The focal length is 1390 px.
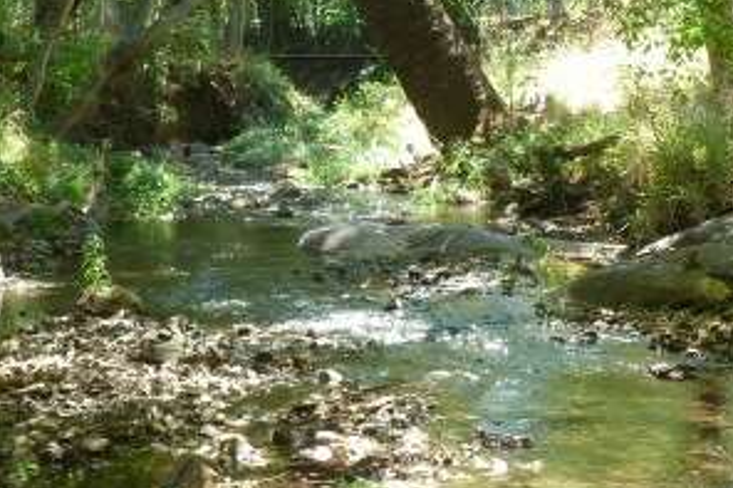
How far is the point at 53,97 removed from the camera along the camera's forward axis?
2011cm

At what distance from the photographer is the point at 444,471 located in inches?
248

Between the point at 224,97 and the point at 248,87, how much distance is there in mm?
1263

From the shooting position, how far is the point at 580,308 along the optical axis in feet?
33.1

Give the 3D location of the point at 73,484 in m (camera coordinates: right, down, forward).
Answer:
(-1.28, 1.05, 6.05)

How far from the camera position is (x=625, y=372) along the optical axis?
8.23 m

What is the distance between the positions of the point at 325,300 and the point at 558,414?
3.52 metres

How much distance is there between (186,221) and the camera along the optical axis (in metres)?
15.6

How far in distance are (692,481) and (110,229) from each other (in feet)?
31.7

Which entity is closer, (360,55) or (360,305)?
(360,305)

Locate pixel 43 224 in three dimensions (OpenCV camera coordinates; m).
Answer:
(-3.15, -0.19, 13.44)

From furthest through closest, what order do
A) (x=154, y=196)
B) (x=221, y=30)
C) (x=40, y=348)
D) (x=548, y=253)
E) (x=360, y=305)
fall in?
(x=221, y=30) > (x=154, y=196) > (x=548, y=253) > (x=360, y=305) > (x=40, y=348)

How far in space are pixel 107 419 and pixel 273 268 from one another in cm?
515

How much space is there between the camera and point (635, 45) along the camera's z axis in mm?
15805

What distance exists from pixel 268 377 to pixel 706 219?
18.6 feet

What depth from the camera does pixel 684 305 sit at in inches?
385

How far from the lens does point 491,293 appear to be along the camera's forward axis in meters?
10.8

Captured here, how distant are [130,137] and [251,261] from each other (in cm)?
1099

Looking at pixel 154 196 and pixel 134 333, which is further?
pixel 154 196

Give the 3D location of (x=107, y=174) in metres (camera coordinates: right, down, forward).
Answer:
(-3.18, -0.85, 16.95)

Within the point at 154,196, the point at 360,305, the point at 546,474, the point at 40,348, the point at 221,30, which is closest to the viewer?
the point at 546,474

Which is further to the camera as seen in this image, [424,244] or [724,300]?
[424,244]

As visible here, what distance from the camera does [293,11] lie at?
36104 millimetres
